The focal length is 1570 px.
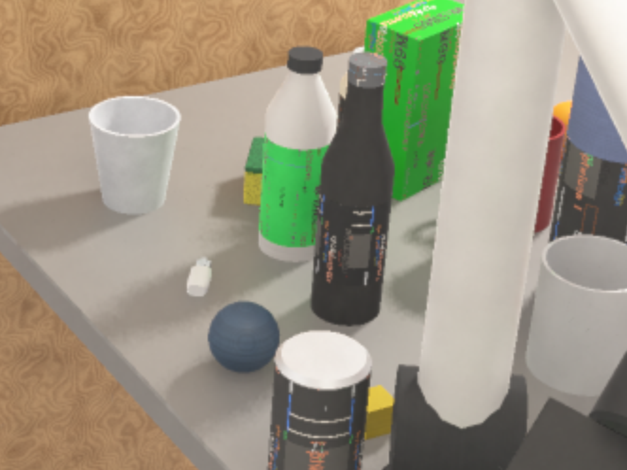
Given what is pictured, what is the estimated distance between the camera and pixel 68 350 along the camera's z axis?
1.806m

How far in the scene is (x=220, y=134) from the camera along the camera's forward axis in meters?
1.605

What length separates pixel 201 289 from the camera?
4.389ft

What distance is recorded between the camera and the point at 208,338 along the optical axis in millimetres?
1238

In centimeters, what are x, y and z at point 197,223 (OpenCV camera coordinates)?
(-10.7, -1.0, 144.9)

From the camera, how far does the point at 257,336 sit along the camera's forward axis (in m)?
1.219

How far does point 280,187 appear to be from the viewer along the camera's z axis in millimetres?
1367

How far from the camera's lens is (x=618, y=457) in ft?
2.472

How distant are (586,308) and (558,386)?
0.079 metres

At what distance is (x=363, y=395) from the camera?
106.4cm

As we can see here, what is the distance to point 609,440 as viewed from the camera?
0.758m

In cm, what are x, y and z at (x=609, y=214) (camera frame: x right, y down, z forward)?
(24.5, -1.7, 129.7)

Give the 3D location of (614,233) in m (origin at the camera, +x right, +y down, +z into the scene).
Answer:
(0.252, -0.002, 1.305)
